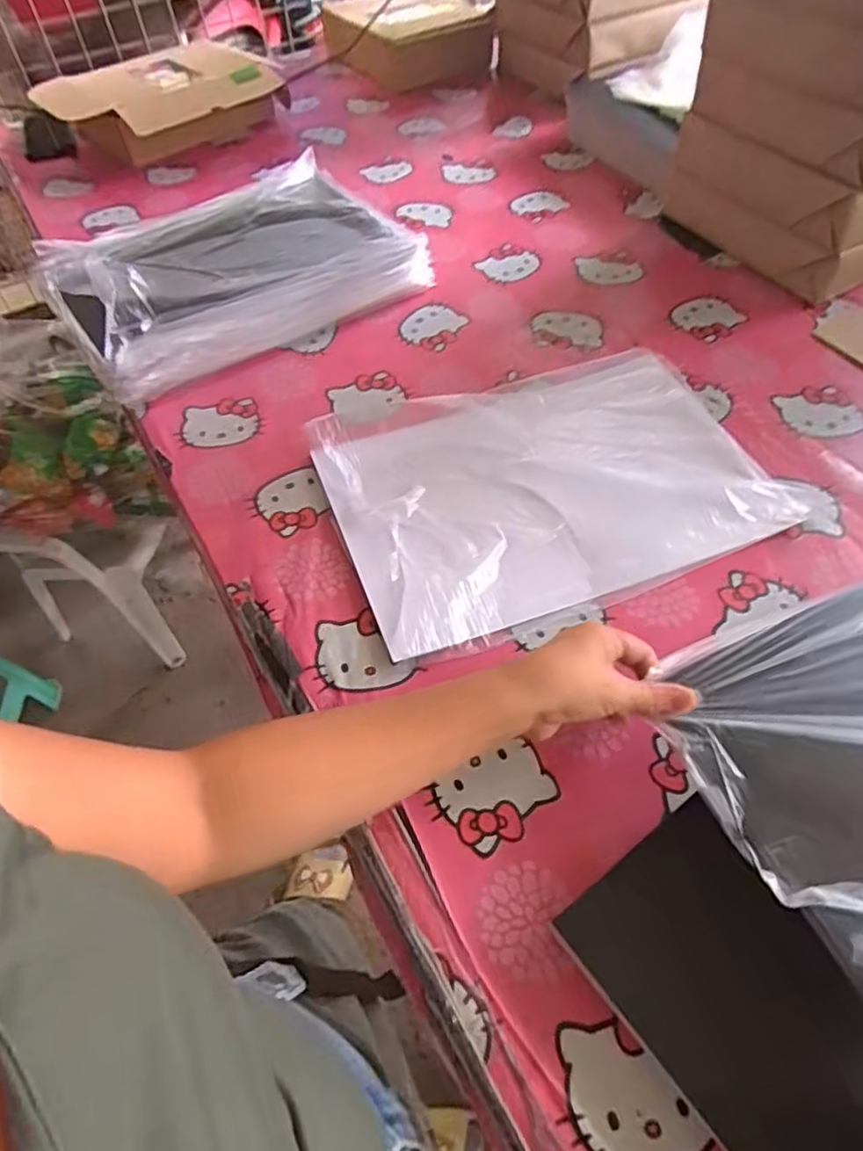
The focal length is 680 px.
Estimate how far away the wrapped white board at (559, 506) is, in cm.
61.9
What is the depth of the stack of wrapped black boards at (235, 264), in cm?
81.3
